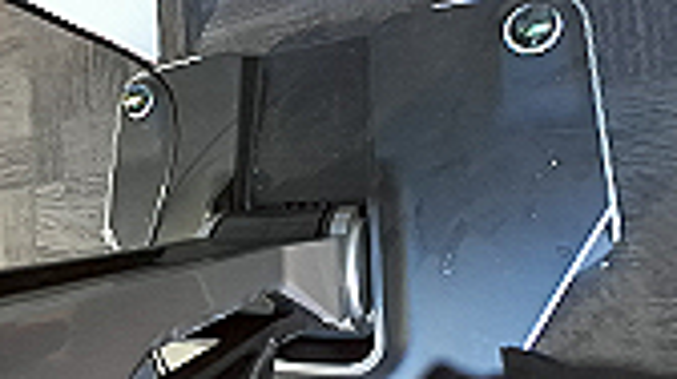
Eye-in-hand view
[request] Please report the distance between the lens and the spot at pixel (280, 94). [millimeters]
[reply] Depth: 521 mm.
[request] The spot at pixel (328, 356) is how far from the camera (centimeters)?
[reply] About 39.4 cm.
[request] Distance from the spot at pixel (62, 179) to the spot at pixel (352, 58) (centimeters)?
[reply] ~93.7 cm
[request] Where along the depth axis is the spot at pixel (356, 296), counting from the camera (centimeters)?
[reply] Around 32.1 cm.
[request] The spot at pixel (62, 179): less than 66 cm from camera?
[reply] no
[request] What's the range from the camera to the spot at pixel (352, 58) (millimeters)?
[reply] Roughly 495 mm.
